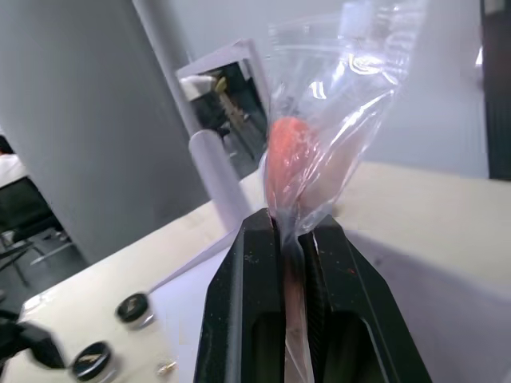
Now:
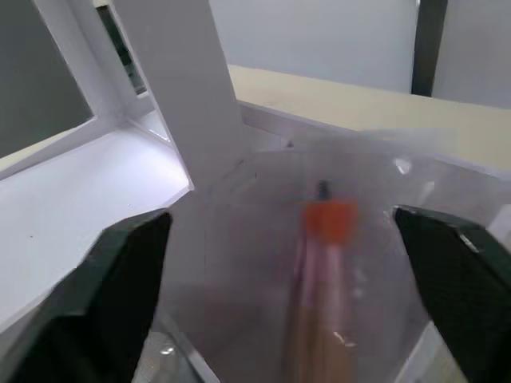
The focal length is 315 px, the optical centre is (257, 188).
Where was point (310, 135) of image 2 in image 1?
[394, 257]
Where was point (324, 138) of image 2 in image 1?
[405, 261]
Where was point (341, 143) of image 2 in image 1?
[418, 266]
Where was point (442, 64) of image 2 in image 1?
out of view
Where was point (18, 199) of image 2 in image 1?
[190, 297]
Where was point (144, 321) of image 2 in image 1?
on the gripper
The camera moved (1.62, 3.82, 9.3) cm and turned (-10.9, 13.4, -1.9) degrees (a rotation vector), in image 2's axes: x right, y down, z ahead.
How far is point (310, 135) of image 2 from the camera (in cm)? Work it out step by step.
Match in image 1: (394, 257)
Lens distortion: small
Corrected for the turn = (394, 257) rotated by (10.9, -13.4, 1.9) degrees = (310, 196)
Shift in y = 196 - 135 = 61 px
Pixels from centre = 196 - 188 = 8 px
Depth = (focal length * move down - pixels from centre * move ahead) / shift = (315 * 3.82 - 8 * 9.3) / 61 = (1203.3 - 74.4) / 61 = 1128.9 / 61 = 18.5 cm
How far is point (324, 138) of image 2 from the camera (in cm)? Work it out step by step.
Match in image 1: (405, 261)
Lens distortion: small
Corrected for the turn = (405, 261) rotated by (10.9, -13.4, 1.9) degrees = (319, 200)
Shift in y = 200 - 138 = 62 px
Pixels from centre = 200 - 188 = 12 px
Depth = (focal length * move down - pixels from centre * move ahead) / shift = (315 * 3.82 - 12 * 9.3) / 62 = (1203.3 - 111.6) / 62 = 1091.7 / 62 = 17.6 cm
